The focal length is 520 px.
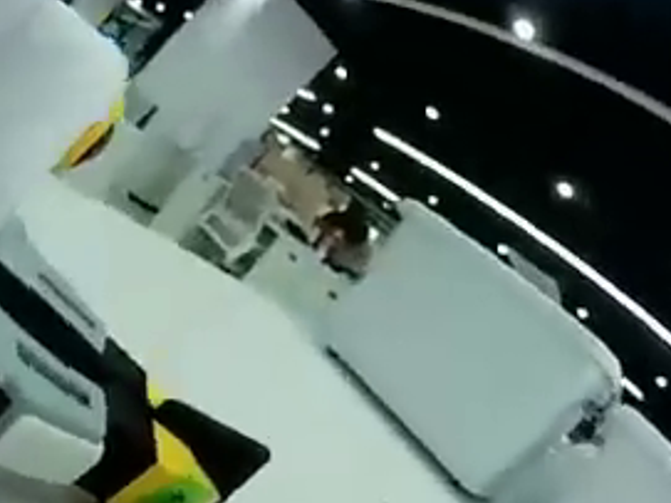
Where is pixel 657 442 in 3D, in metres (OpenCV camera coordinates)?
(0.399, 0.207, 0.519)

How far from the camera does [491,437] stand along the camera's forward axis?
2.118ft

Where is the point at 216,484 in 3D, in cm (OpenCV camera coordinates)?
(-4.2, 8.3, 17.0)

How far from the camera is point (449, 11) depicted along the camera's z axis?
342.9 cm

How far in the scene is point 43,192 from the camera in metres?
0.444

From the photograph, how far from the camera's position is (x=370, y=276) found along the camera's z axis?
83.0cm

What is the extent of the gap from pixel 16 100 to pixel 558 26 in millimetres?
3390

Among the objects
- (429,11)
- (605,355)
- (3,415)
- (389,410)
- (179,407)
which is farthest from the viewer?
(429,11)

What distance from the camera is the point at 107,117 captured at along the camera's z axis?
10.9 centimetres

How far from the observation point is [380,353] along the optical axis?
77.9cm

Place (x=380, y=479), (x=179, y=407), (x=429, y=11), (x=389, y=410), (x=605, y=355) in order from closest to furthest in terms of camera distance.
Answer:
(x=179, y=407) < (x=380, y=479) < (x=605, y=355) < (x=389, y=410) < (x=429, y=11)

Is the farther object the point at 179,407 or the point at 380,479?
the point at 380,479

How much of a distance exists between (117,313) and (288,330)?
39.9 centimetres

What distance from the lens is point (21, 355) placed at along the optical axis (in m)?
0.115

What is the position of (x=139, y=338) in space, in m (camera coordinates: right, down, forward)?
(-0.130, 0.055, 0.328)

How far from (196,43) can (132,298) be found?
4.707 meters

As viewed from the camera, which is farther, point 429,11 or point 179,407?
point 429,11

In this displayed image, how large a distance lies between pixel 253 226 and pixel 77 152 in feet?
10.488

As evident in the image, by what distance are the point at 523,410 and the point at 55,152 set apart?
655mm

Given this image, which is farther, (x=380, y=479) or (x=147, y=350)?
(x=380, y=479)

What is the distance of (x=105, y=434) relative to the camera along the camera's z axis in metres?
0.130

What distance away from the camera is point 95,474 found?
13.2cm

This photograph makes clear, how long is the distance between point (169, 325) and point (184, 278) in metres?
0.167
